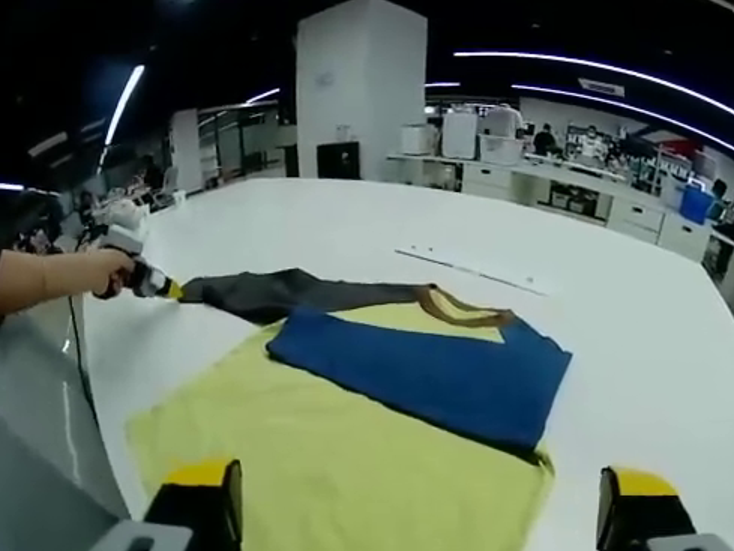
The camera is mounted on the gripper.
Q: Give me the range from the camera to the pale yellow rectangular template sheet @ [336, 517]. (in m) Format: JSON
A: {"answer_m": 0.176}
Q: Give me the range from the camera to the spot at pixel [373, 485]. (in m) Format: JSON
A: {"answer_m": 0.198}
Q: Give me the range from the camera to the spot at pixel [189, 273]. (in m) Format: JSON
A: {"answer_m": 0.601}
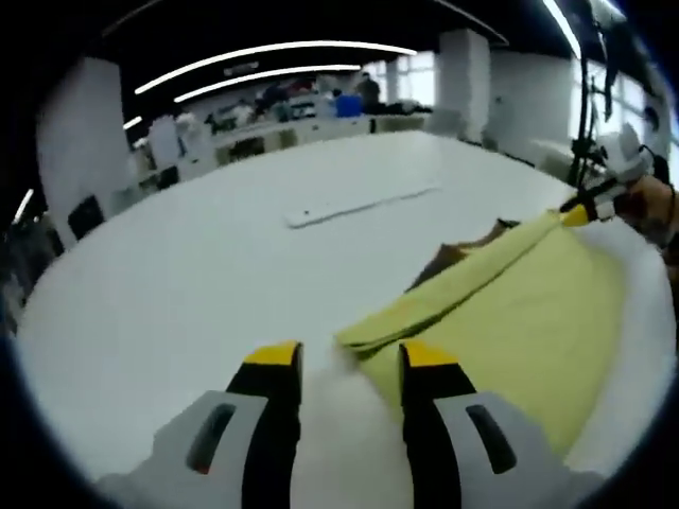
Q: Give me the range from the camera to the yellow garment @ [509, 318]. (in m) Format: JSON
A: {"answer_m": 0.139}
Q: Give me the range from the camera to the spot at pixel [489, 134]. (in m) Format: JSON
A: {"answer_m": 2.668}
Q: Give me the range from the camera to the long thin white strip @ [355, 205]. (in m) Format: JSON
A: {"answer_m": 0.322}
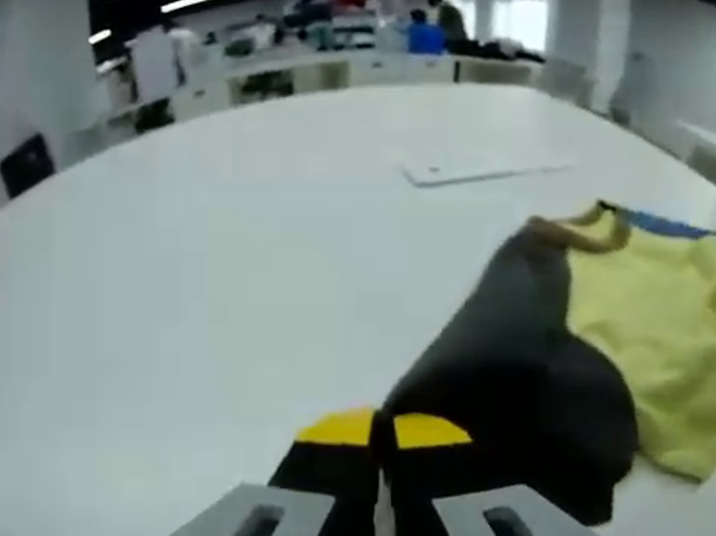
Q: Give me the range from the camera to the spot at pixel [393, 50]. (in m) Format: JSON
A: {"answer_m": 2.259}
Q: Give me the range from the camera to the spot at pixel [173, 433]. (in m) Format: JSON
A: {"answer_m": 0.141}
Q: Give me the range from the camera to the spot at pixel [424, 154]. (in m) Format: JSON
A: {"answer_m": 0.395}
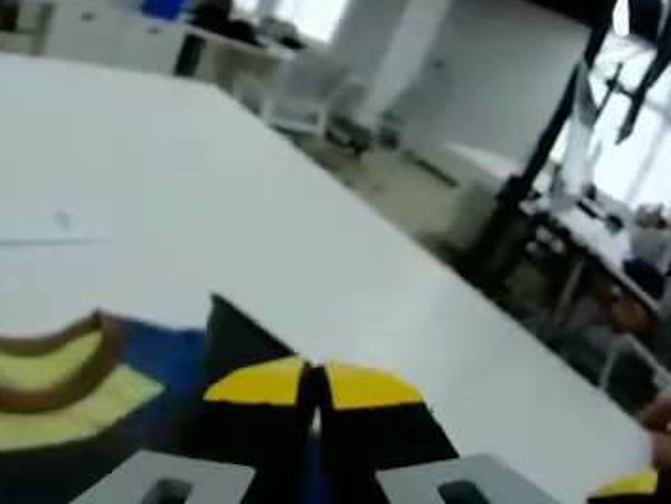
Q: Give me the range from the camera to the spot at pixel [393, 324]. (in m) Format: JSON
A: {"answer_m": 0.410}
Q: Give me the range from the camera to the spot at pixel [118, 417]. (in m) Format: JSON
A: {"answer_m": 0.193}
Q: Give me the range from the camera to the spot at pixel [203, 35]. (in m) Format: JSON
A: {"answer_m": 2.085}
